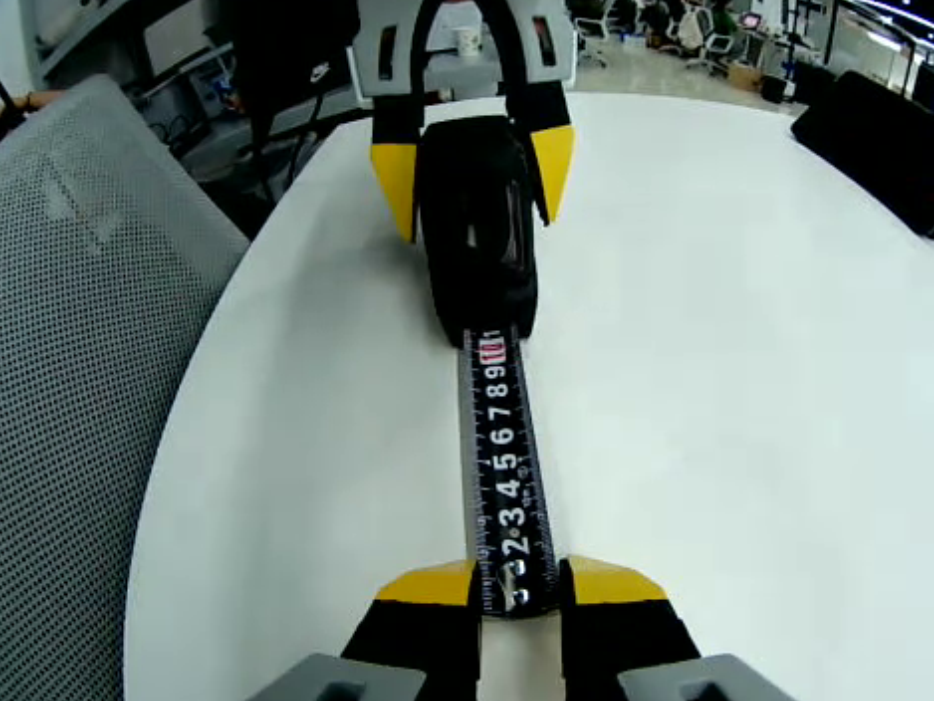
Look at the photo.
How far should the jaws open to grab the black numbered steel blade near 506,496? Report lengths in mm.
approximately 23 millimeters

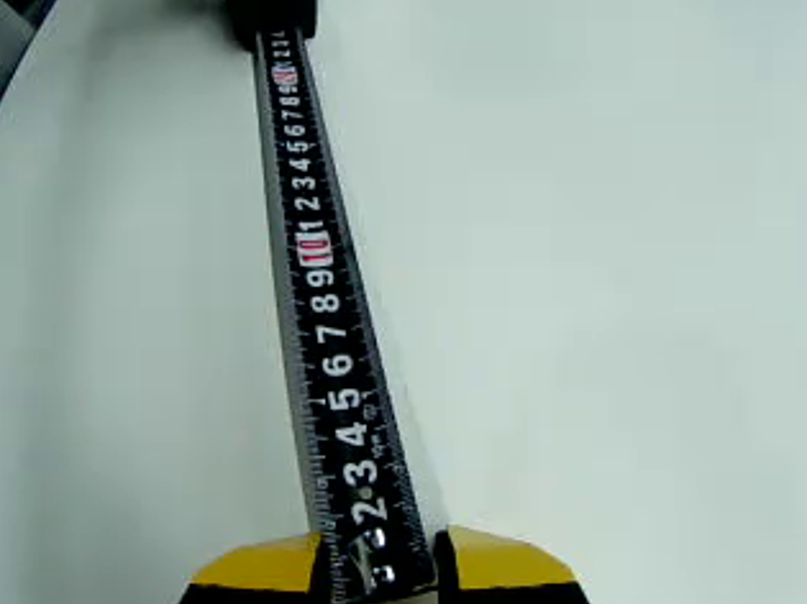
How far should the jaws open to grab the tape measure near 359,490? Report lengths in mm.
approximately 26 millimeters

